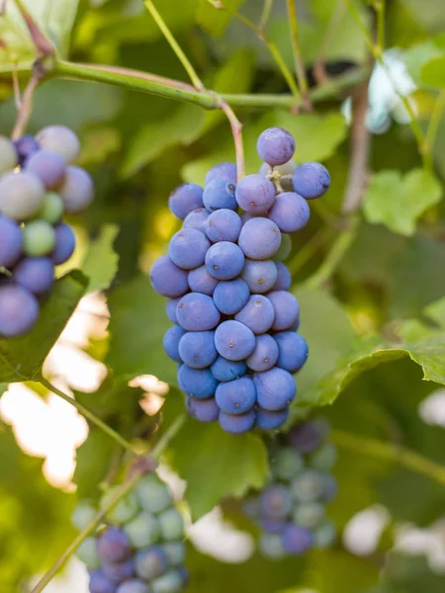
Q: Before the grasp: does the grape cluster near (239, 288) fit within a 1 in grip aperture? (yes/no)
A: no
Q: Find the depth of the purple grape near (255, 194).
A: The depth of the purple grape near (255, 194) is 14 in.
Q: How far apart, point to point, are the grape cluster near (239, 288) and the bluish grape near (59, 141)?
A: The grape cluster near (239, 288) and the bluish grape near (59, 141) sit about 3 in from each other.
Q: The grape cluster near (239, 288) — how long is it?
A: End to end, the grape cluster near (239, 288) spans about 5 in.
